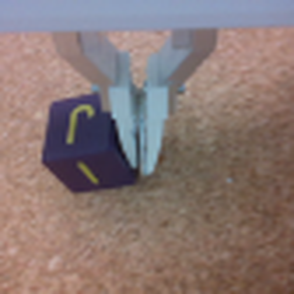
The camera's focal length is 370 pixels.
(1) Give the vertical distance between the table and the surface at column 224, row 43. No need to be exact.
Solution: 0 inches
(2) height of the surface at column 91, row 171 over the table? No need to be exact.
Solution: 1 inch
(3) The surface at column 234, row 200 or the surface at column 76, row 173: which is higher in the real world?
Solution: the surface at column 76, row 173
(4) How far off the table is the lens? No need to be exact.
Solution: 6 inches
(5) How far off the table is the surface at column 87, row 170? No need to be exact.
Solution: 1 inch
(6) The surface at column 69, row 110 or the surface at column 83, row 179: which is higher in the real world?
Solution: the surface at column 69, row 110
